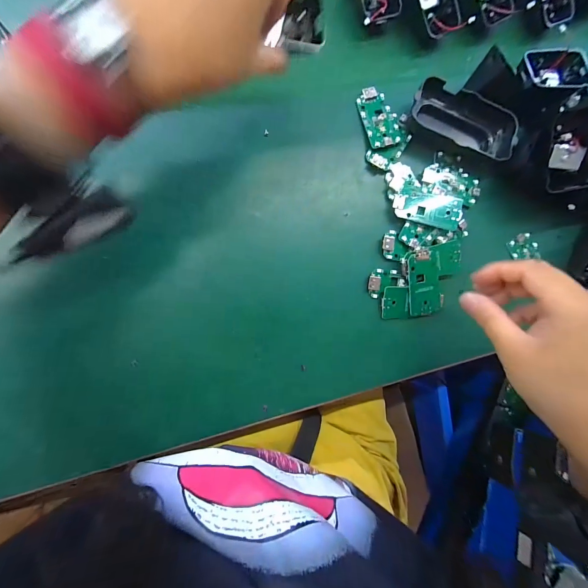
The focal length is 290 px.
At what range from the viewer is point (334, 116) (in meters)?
0.300

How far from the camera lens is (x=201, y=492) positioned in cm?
19.2

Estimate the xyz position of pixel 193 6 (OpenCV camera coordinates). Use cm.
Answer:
(-5.2, -15.0, 15.3)

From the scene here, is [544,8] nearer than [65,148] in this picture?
No

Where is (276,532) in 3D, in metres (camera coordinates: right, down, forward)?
(-0.011, 0.141, 0.173)

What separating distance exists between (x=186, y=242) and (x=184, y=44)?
16.8cm

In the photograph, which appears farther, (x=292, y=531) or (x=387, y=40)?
(x=387, y=40)

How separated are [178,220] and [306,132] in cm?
15.5

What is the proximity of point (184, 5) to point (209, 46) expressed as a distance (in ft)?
0.062

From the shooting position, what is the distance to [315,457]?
0.322m

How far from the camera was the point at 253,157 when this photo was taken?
281mm

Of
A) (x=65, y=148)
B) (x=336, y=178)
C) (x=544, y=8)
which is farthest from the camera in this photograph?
(x=544, y=8)

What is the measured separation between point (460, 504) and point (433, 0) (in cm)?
69.3

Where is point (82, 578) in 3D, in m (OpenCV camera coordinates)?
(-0.089, 0.119, 0.123)

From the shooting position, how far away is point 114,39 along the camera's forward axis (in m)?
0.134

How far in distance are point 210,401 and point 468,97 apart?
0.419 metres

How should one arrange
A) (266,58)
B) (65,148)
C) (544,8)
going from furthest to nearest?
(544,8) → (266,58) → (65,148)

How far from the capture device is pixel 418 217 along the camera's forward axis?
28.7 cm

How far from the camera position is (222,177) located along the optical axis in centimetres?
27.8

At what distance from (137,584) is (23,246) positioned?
0.193 metres

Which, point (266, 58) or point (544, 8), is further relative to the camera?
point (544, 8)

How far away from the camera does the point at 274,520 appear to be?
0.582ft

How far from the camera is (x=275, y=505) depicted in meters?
0.184
